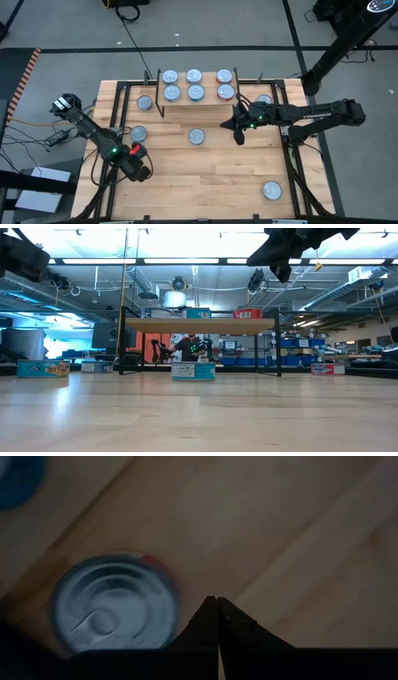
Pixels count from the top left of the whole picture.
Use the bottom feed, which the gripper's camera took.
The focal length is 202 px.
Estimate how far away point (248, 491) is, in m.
0.16
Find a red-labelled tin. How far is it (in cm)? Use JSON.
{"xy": [112, 606], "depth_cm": 13.2}
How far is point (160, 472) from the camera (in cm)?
15.0
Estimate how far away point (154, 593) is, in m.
0.14
